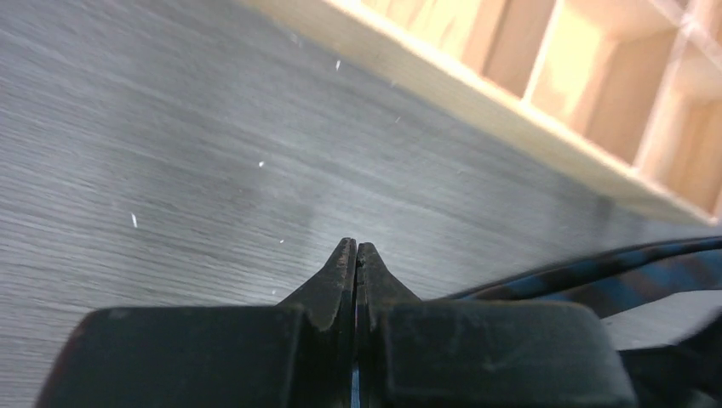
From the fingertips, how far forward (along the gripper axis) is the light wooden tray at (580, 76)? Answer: Approximately 17.3 cm.
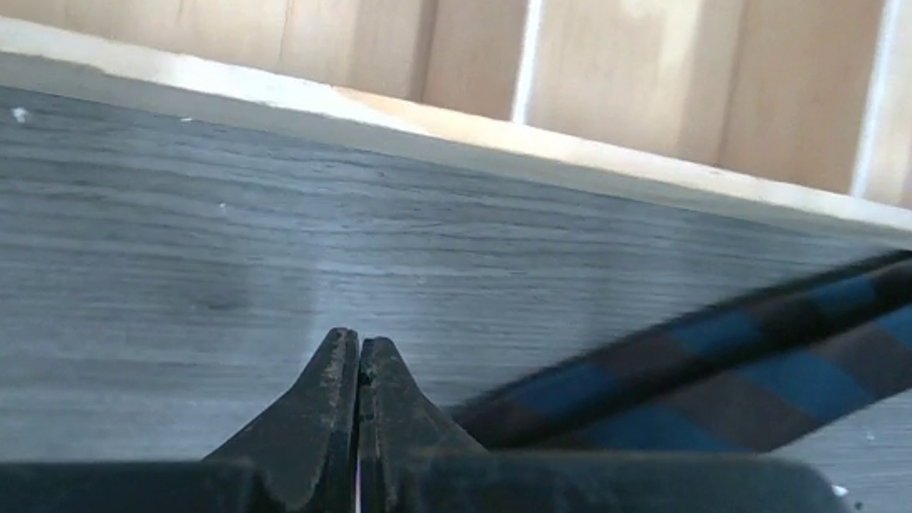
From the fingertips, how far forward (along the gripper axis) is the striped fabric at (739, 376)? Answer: Approximately 4.1 cm.
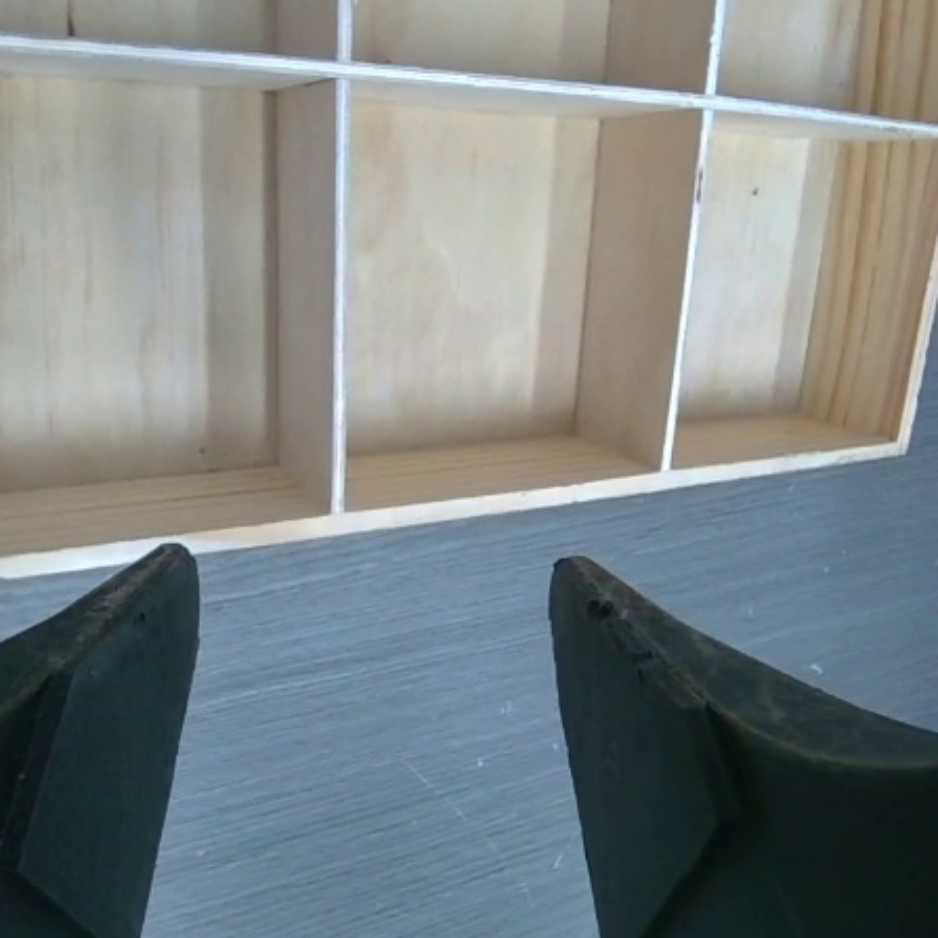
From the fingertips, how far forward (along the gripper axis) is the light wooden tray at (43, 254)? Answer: Approximately 10.5 cm.
